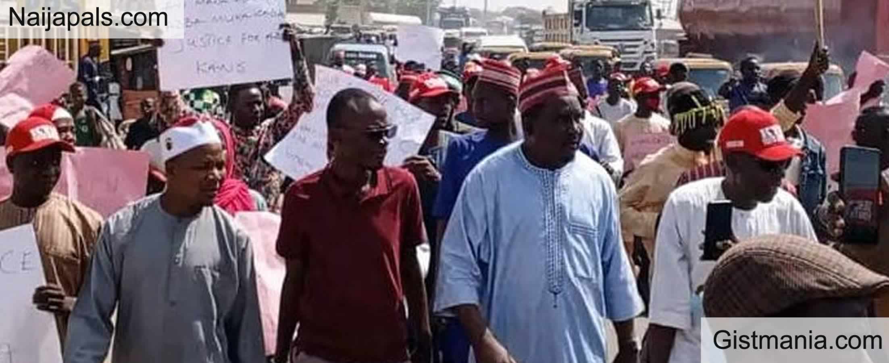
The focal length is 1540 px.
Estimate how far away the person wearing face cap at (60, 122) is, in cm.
603.9
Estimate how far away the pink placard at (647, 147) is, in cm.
1026.6
